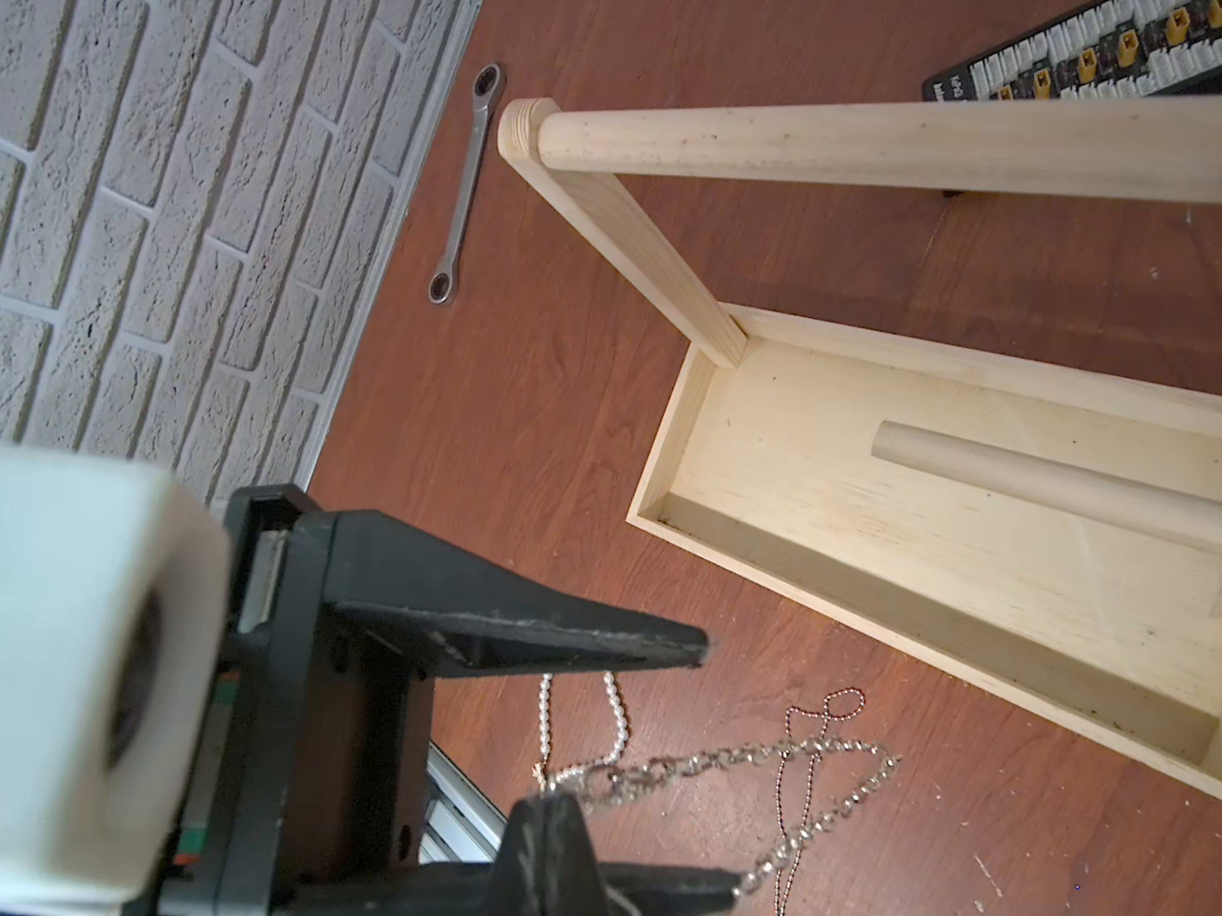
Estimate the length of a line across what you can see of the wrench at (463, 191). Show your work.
True size ~ 22.8 cm
Endpoints: (438, 303), (492, 64)
Size in pixels = sqrt((492 - 438)**2 + (303 - 64)**2) = 245 px
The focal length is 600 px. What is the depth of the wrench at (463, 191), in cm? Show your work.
Distance from the camera = focal length * true size / size in pixels = 600 * 22.8 / 245 = 55.8 cm
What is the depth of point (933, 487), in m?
0.342
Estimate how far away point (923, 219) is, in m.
0.365
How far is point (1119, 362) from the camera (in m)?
0.307
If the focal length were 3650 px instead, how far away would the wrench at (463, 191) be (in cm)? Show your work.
Distance from the camera = focal length * true size / size in pixels = 3650 * 22.8 / 245 = 339.7 cm
